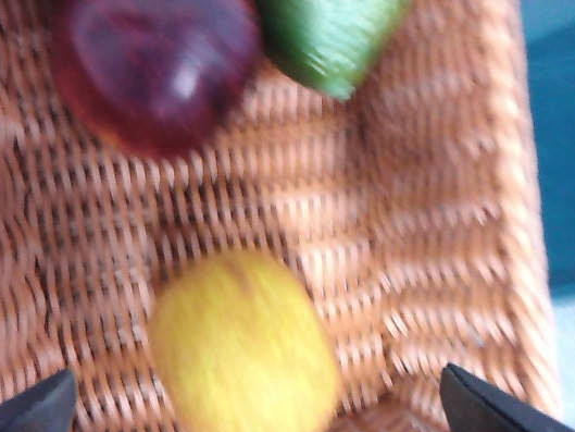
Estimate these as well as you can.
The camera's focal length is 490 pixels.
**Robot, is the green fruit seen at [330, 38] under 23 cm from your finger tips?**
Yes.

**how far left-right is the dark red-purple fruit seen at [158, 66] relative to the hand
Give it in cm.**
From here, 2.8 cm to the left.

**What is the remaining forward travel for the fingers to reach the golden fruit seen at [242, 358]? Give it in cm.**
I'd say 2.4 cm.

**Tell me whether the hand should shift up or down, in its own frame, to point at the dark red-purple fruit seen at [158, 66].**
It's up.

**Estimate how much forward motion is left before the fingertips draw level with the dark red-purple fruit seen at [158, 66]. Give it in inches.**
About 1.4 in along the axis.

